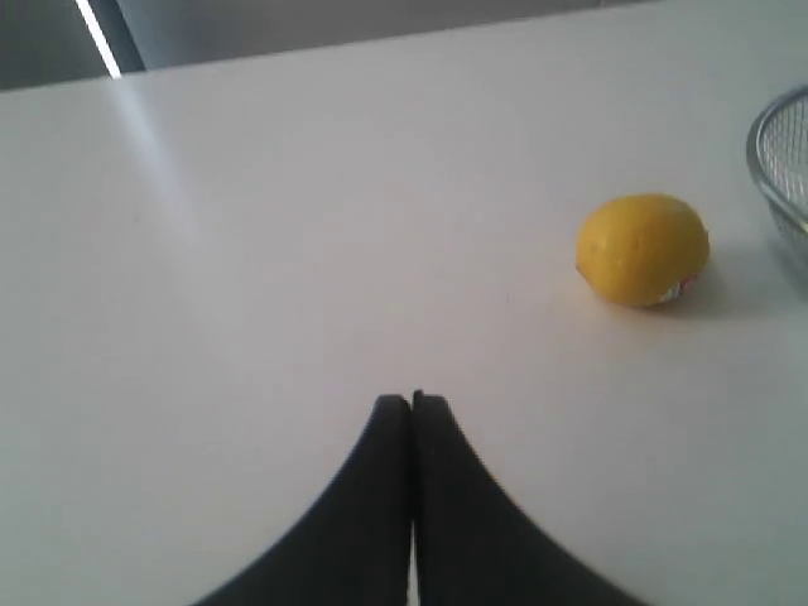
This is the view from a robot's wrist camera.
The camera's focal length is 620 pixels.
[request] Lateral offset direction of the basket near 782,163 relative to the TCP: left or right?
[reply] right
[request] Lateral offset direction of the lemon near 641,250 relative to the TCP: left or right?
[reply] right
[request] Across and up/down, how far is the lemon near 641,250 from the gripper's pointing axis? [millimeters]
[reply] right by 111, down by 20
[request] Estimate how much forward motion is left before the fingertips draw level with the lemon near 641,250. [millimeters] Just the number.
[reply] 178
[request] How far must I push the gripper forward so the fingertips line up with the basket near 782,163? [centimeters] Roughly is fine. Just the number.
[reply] 25
